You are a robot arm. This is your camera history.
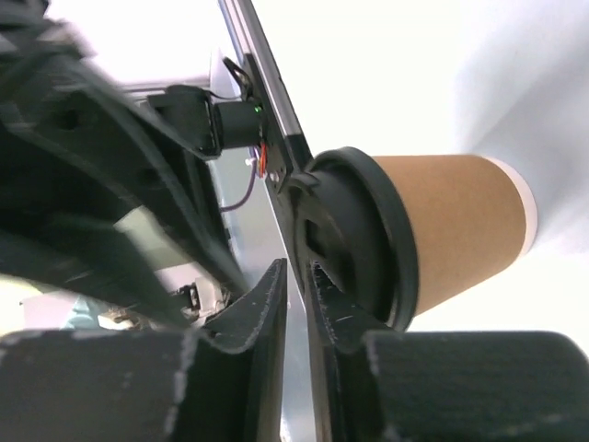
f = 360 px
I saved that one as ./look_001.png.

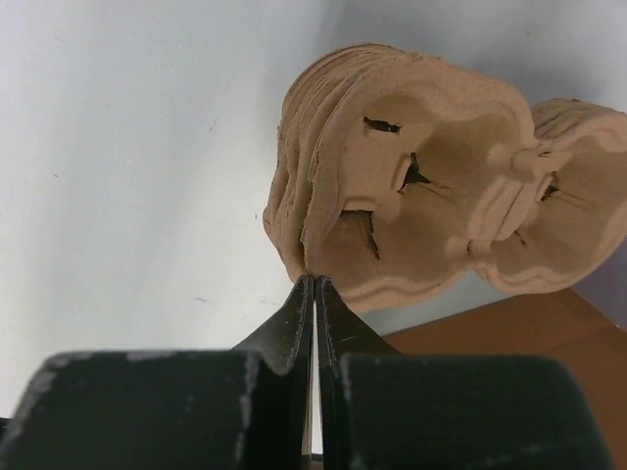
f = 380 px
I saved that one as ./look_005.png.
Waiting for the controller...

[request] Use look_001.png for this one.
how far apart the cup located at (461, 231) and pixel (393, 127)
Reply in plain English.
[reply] The vector from the cup located at (461, 231) to pixel (393, 127) has a length of 13.2 centimeters.
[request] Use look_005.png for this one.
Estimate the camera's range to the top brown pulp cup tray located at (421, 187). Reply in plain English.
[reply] The z-distance from the camera to the top brown pulp cup tray located at (421, 187) is 21.5 centimeters.
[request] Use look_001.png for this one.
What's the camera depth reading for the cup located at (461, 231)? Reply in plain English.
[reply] The camera's distance to the cup located at (461, 231) comes out to 14.2 centimeters.
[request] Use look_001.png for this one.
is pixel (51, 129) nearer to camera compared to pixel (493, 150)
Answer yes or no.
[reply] Yes.
